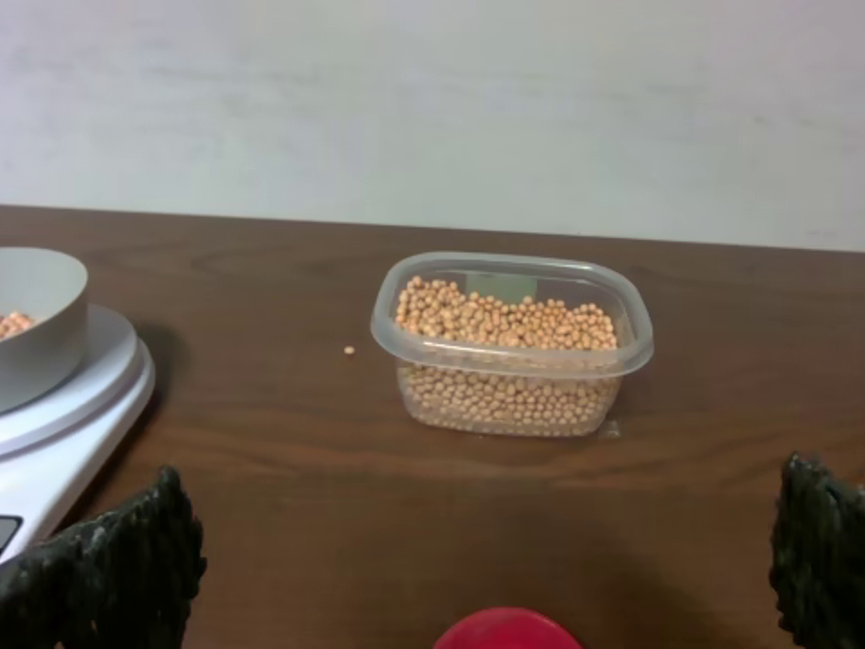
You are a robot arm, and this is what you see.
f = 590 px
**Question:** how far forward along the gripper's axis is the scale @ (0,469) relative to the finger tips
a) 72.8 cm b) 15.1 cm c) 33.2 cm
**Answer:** b) 15.1 cm

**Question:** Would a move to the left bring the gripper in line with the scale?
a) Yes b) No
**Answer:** a) Yes

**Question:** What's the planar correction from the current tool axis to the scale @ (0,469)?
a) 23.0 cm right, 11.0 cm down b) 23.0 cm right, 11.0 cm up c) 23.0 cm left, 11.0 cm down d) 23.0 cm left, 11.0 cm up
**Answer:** c) 23.0 cm left, 11.0 cm down

